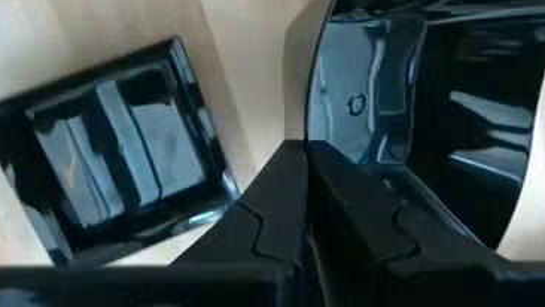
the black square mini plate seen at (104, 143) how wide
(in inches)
I'd put it at 2.5 inches.

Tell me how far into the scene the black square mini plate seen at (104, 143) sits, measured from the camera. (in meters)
0.159 meters or so.

